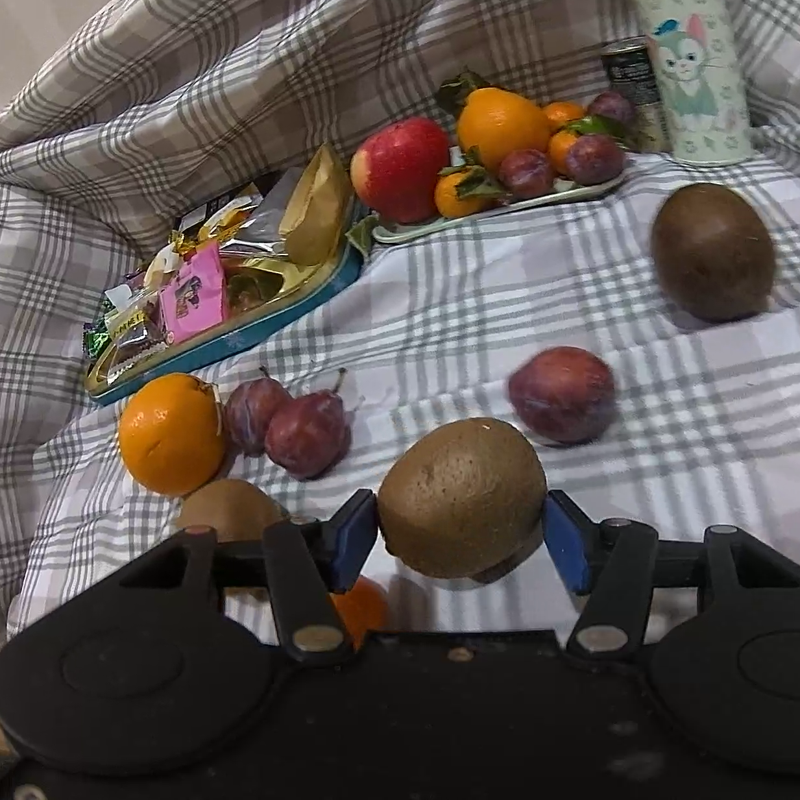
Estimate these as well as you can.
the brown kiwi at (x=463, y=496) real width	4.9 centimetres
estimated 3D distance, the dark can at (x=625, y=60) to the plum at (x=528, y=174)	13.8 centimetres
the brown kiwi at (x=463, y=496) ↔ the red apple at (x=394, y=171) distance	25.7 centimetres
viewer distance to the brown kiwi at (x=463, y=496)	12.6 centimetres
